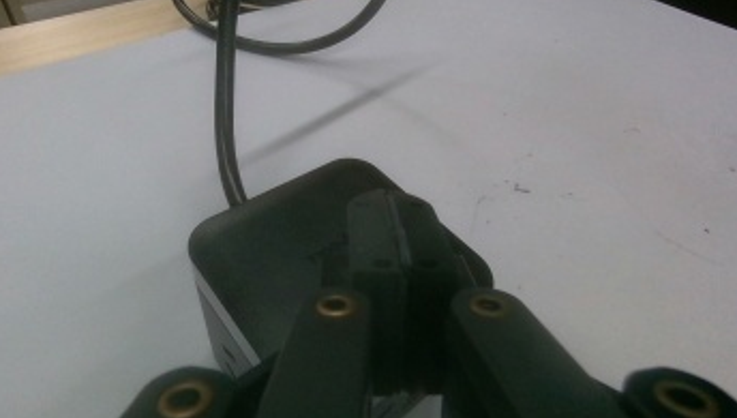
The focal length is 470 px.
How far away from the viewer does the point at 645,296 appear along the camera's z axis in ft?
0.639

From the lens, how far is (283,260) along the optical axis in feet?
0.364

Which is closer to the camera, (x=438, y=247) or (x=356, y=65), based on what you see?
(x=438, y=247)

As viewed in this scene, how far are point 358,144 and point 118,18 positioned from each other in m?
0.228

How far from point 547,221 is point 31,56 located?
327 millimetres

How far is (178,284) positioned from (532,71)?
25.7 cm

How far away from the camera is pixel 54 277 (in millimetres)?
163

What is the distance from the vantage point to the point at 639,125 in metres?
0.283

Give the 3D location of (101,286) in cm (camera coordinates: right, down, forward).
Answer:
(-9.7, 2.8, 16.4)

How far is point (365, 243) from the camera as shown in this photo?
8.9 cm

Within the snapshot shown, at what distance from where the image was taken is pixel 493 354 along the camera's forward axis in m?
0.063

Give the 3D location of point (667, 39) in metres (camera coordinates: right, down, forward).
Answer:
(0.231, -0.132, 0.371)

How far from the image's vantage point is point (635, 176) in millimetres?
248

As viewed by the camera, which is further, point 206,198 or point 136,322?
point 206,198

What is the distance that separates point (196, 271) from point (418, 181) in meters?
0.134

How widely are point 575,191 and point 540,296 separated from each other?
72 millimetres

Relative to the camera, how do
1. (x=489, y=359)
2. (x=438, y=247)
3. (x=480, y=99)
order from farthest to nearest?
1. (x=480, y=99)
2. (x=438, y=247)
3. (x=489, y=359)

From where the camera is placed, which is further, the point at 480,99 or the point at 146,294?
the point at 480,99

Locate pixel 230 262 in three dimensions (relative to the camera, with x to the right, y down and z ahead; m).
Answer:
(-0.033, 0.013, 0.109)

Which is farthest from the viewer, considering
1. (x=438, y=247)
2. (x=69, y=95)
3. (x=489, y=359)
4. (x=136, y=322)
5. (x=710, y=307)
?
(x=69, y=95)

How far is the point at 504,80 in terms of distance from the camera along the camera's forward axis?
0.300m

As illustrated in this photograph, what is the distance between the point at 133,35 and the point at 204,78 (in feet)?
0.343

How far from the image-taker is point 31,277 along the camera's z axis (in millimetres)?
162
